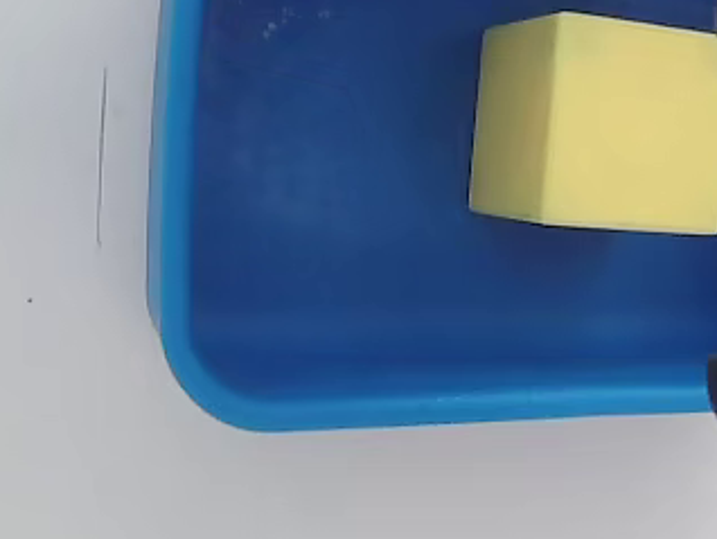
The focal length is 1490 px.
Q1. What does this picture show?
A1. It shows a yellow block lying in a blue plastic tray on a pale surface.

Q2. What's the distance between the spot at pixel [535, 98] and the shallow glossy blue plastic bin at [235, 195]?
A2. 53 mm

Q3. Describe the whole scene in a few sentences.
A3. A blue plastic tray with a rounded corner sits on a pale, whitish surface that has a thin dark line and a small dark speck on it. Inside the tray is a plain yellow block, partly cut off by the right edge of the view. A bit of something dark also shows at the right edge, by the tray's rim.

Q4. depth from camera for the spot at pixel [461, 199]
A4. 263 mm

